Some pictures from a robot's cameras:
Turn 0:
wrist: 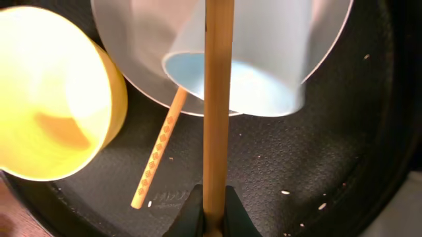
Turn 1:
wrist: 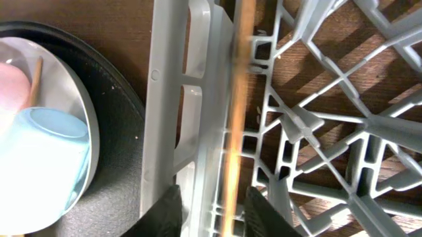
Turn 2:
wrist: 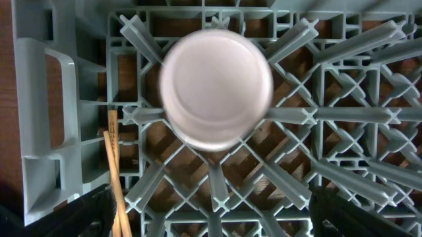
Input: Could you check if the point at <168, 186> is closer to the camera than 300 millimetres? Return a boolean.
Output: true
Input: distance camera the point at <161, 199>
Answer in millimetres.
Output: 218 millimetres
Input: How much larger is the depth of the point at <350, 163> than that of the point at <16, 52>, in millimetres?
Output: 101 millimetres
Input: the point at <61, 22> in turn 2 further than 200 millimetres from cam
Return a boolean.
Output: false
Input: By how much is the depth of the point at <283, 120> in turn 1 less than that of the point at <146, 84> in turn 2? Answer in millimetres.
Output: 66 millimetres
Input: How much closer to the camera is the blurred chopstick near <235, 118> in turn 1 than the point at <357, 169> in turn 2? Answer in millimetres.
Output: 60 millimetres
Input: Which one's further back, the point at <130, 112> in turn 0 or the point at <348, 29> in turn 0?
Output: the point at <130, 112> in turn 0
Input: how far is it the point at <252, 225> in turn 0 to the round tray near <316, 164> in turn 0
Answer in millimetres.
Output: 136 millimetres
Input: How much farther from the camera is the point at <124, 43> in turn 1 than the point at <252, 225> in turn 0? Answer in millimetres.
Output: 138 millimetres
